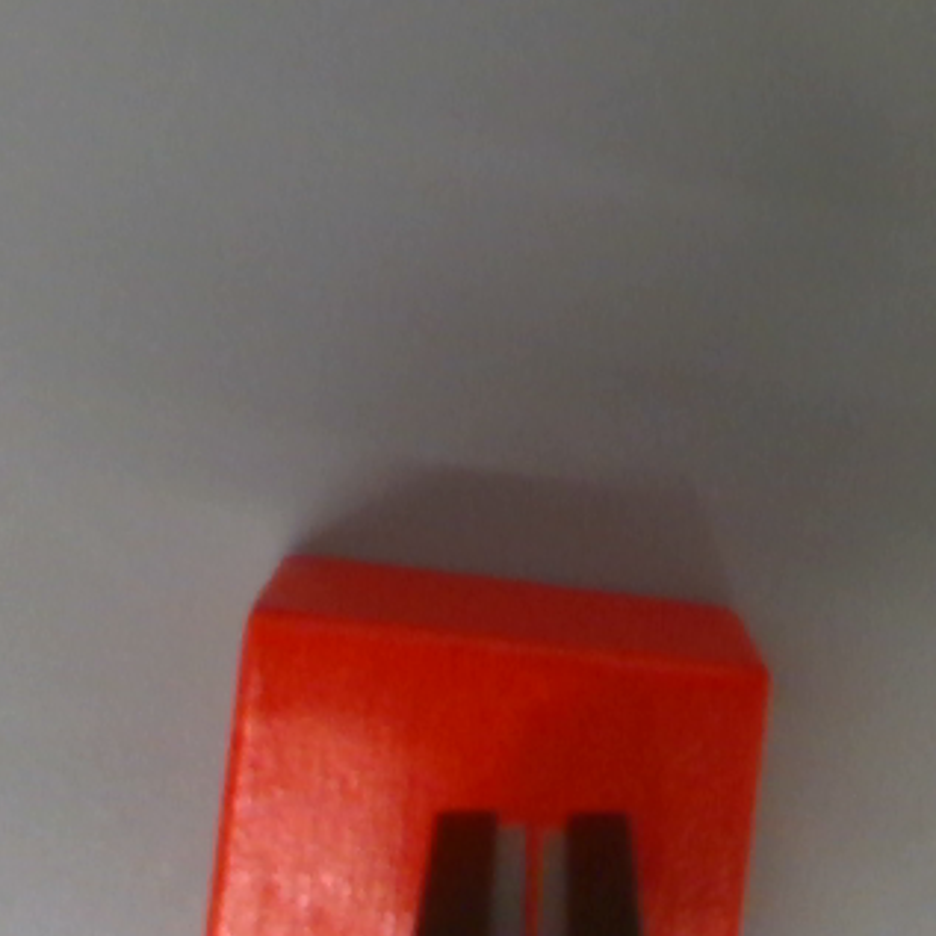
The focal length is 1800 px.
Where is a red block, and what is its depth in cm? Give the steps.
Pixel: (488, 757)
Edges: (227, 748), (755, 809)
Size in the image = sqrt((755 - 227)^2 + (809 - 748)^2) = 532 px
Actual size ≈ 4.4 cm
Depth = focal length * actual size / size in the image = 1800 * 4.4 / 532 = 14.9 cm
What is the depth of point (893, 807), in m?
0.170
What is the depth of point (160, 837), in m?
0.169
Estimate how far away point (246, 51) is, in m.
0.163
